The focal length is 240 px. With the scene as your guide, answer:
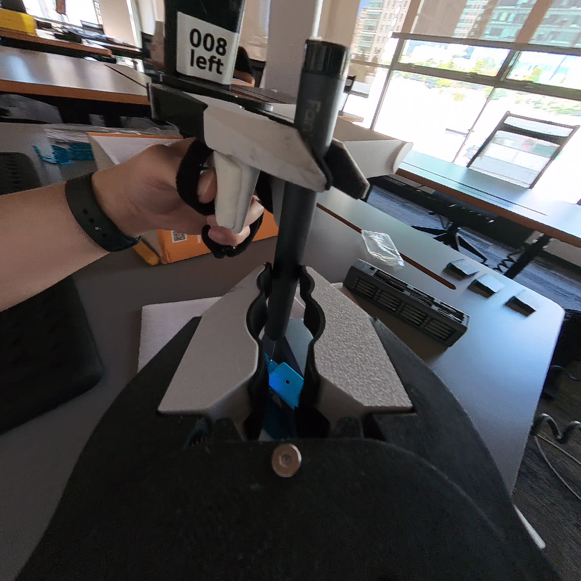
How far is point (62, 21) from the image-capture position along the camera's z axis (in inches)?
96.32

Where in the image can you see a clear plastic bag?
(382, 248)

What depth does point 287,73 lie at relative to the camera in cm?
379.4

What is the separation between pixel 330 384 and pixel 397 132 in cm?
412.0

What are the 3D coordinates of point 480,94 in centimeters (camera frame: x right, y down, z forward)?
(199.4, -205.8, 255.6)

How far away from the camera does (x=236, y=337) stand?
8.6cm

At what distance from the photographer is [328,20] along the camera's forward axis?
330.0cm

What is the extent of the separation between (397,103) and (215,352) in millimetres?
4164

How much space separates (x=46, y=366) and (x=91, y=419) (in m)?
0.059

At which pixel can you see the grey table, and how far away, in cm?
[471,377], 30.1 cm

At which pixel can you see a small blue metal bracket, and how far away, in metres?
(284,385), 0.204 metres

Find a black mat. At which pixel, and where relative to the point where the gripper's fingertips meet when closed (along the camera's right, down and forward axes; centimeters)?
(41, 361), offset (-20.7, 7.3, 5.1)

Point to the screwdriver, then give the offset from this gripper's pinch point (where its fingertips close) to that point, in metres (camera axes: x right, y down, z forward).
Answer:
(297, 214), offset (0.005, -0.022, -0.039)

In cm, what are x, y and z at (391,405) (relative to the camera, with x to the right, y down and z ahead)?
(2.7, 3.0, 6.4)

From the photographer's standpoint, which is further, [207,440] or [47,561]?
[207,440]

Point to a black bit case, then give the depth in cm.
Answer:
[405,309], 34.3 cm

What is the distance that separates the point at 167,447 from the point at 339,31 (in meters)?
4.795

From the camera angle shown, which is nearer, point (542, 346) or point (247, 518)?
point (247, 518)

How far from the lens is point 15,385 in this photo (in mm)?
188

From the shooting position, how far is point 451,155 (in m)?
2.929

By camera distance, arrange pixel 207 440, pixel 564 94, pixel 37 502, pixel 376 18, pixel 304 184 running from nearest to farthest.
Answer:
pixel 207 440, pixel 304 184, pixel 37 502, pixel 564 94, pixel 376 18

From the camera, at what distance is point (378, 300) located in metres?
0.360

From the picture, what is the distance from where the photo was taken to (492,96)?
2.498m
